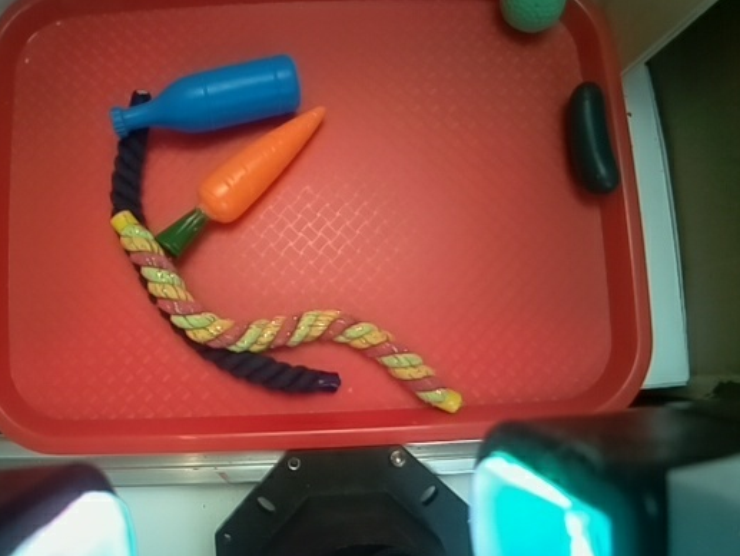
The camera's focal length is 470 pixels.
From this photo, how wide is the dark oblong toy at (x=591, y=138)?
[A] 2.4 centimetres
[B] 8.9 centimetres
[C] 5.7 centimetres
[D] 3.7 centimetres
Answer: [A] 2.4 centimetres
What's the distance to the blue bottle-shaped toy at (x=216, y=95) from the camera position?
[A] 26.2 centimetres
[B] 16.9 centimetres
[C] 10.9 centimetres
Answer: [A] 26.2 centimetres
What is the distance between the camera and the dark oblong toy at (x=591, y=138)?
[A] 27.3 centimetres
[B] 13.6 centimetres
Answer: [A] 27.3 centimetres
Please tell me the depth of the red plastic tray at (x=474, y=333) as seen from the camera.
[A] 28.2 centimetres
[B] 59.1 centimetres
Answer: [A] 28.2 centimetres
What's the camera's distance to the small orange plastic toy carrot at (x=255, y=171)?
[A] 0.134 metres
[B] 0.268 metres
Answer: [B] 0.268 metres
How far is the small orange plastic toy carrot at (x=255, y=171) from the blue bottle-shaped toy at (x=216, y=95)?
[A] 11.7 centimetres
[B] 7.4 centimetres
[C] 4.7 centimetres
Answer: [C] 4.7 centimetres
